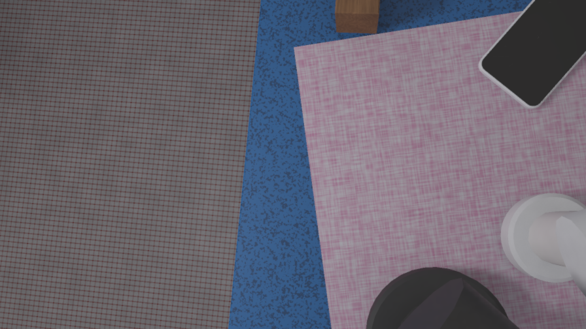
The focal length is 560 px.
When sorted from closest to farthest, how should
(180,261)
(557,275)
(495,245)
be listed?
(557,275) < (495,245) < (180,261)

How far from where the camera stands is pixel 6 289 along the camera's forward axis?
1.615 m

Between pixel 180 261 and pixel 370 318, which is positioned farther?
pixel 180 261

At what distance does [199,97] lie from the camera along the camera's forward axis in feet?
5.284

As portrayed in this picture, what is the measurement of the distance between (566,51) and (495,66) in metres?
0.073

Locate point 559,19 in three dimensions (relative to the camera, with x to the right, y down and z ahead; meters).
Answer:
(0.279, -0.152, 0.590)

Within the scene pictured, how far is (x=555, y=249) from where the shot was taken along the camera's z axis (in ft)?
1.573

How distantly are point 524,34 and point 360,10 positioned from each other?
0.181 metres

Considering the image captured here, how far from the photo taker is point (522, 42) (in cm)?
59.2

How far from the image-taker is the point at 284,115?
2.031 feet

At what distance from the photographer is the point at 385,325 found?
1.815 ft

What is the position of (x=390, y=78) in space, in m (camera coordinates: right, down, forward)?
(0.106, -0.094, 0.611)

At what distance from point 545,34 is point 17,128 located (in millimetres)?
1512

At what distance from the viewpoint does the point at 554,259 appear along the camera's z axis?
19.60 inches

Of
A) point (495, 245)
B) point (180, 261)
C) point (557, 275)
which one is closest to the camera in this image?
point (557, 275)

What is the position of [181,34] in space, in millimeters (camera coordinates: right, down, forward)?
(-323, -376, 1634)

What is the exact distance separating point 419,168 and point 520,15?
0.194m

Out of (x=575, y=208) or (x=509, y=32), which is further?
(x=509, y=32)

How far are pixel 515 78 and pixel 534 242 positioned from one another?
0.174 m

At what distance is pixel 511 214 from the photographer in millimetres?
561

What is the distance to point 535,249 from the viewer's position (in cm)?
53.6

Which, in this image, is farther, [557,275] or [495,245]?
[495,245]

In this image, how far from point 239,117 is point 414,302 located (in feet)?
3.633
